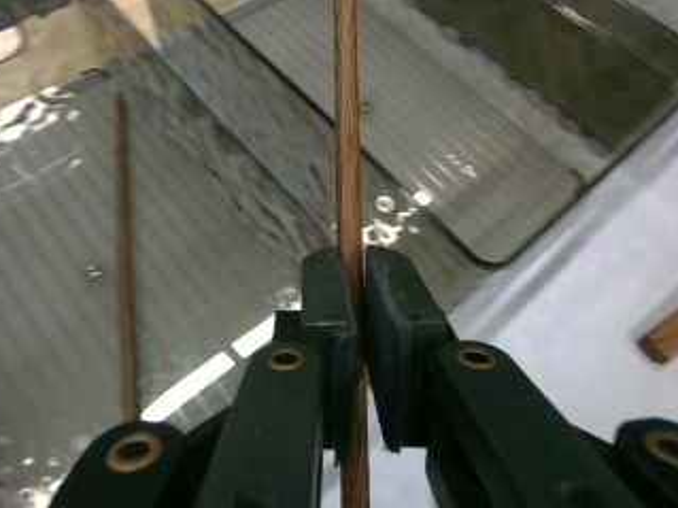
[request] In this picture, how far from the camera is the point at (483, 83)? A rough figure will do.
[reply] 32 cm
[request] Which of the point at (390, 90) or the point at (9, 313) is the shorter distance from the camera?
[reply] the point at (9, 313)
[request] Which object has the greater depth, the point at (619, 96) or the point at (407, 485)?
[reply] the point at (619, 96)
[request] the camera and the point at (115, 239) more than 40 cm apart? True or false?
[reply] false
[request] How far back from the lens is the point at (264, 196)? A rough figure will do.
[reply] 20 cm
